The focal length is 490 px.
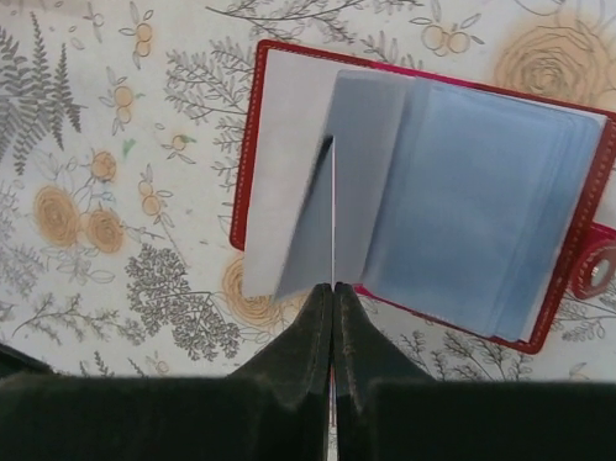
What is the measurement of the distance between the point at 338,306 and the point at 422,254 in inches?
3.72

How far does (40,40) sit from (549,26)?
27.1cm

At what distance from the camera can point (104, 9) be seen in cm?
26.2

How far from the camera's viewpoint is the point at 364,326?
0.107 meters

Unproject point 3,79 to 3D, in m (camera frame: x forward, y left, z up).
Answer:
(0.307, 0.187, 0.093)

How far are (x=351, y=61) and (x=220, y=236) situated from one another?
11.4 cm

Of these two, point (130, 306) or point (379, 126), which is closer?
point (379, 126)

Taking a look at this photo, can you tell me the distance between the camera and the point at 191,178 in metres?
0.262

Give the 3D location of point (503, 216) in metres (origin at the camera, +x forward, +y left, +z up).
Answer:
(0.188, -0.078, 0.006)

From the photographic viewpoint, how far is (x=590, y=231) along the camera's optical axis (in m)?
0.181

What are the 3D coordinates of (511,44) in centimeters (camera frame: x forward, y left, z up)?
(18.2, -7.9, 7.2)

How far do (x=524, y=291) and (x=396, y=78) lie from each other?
0.330ft

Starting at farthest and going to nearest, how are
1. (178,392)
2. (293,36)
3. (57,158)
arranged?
(57,158), (293,36), (178,392)

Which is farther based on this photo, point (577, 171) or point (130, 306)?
point (130, 306)

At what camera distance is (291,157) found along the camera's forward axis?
0.632ft

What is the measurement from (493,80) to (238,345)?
0.189 meters

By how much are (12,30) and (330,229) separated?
0.791ft

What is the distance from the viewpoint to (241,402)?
3.3cm

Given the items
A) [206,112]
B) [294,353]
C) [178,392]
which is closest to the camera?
[178,392]

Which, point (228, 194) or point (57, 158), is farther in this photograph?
point (57, 158)

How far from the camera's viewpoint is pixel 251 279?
0.217 m

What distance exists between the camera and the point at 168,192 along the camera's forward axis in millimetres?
272

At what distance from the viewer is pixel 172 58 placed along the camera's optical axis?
0.823ft
